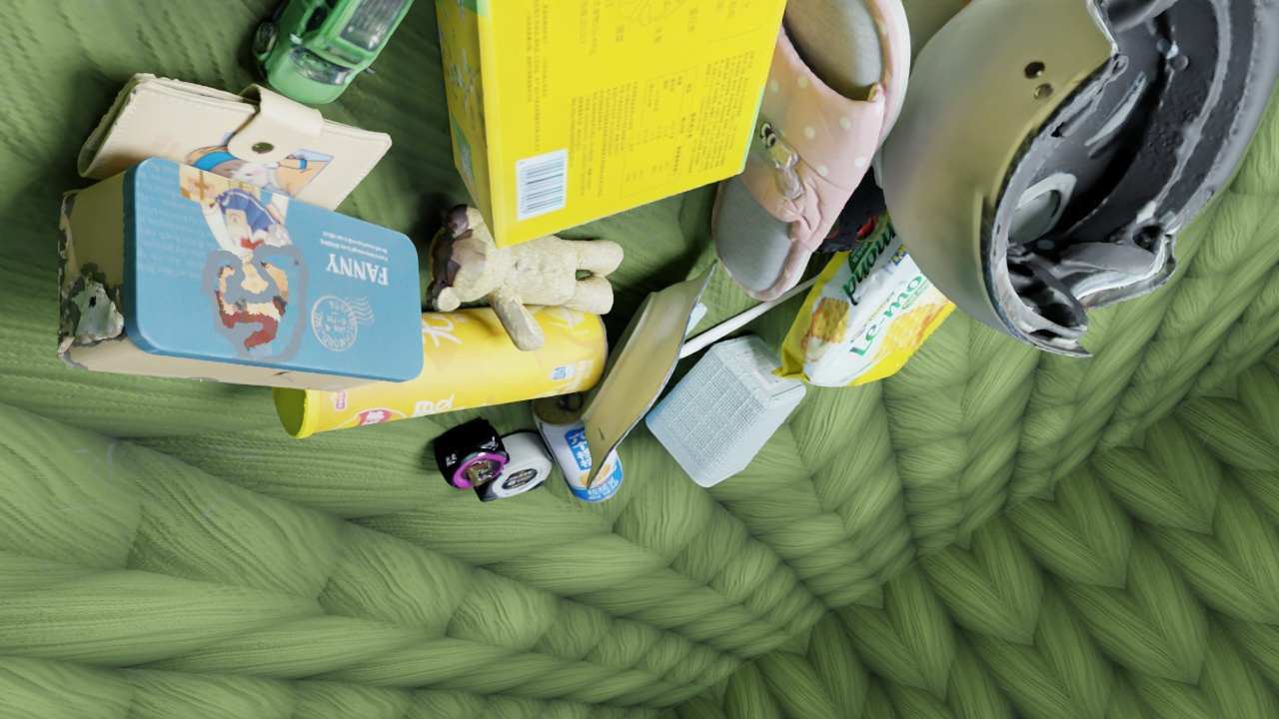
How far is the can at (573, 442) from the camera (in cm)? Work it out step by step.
Opposite edges: (552, 397), (608, 499)
Physical span ≈ 10.1 cm
Span in the image = √((608 − 552)² + (499 − 397)²) = 116 px
Focal length ≈ 920 px
Depth = focal length × physical span ÷ span in the image = 920 × 10.1 ÷ 116 = 80.1 cm
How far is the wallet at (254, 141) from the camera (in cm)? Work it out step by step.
Opposite edges: (100, 121), (382, 158)
Physical span ≈ 13.0 cm
Span in the image = √((382 − 100)² + (158 − 121)²) = 284 px
Depth = focal length × physical span ÷ span in the image = 920 × 13.0 ÷ 284 = 42.1 cm
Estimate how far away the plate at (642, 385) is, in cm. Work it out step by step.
Opposite edges: (690, 278), (586, 487)
Physical span ≈ 17.7 cm
Span in the image = √((690 − 586)² + (487 − 278)²) = 233 px
Depth = focal length × physical span ÷ span in the image = 920 × 17.7 ÷ 233 = 69.9 cm
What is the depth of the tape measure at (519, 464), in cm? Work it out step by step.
Opposite edges: (535, 433), (481, 501)
Physical span ≈ 7.8 cm
Span in the image = √((535 − 481)² + (501 − 433)²) = 87 px
Depth = focal length × physical span ÷ span in the image = 920 × 7.8 ÷ 87 = 82.5 cm
